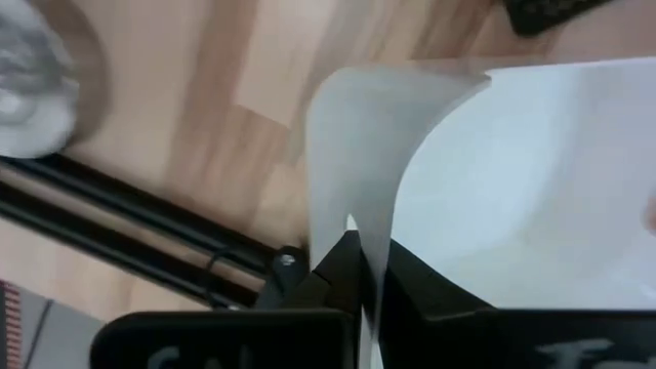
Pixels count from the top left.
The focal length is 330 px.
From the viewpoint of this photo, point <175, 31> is 23.6cm away.
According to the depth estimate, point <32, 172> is 28.2cm from the camera.
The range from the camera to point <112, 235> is 31.1cm.
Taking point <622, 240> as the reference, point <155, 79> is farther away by 3.7cm.
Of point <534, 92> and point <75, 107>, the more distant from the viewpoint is point <75, 107>.
